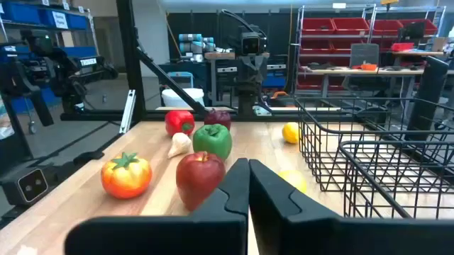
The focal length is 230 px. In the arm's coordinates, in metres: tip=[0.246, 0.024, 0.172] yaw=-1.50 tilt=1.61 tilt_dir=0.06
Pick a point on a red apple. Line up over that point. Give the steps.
Red apple: at (201, 168)
Where the gripper would land: below the image
Gap right in the image ≈ -0.053 m
Gap up in the image ≈ 0.191 m
Image right, in the arm's axes = (cos(yaw), sin(yaw)) = (cos(-1.50), sin(-1.50)) = (0.071, -0.997)
Image up, in the arm's axes = (-sin(yaw), cos(yaw)) = (0.997, 0.071)
Move = gap right × image right + gap up × image up = -0.053 × (0.071, -0.997) + 0.191 × (0.997, 0.071) = (0.187, 0.066) m
New position = tip + move = (0.246, 0.024) + (0.187, 0.066) = (0.433, 0.090) m
Distance to move = √(0.187² + 0.066²) = 0.198 m
Lined up already (within 0.02 m)? 0.198 ≥ 0.02, so no
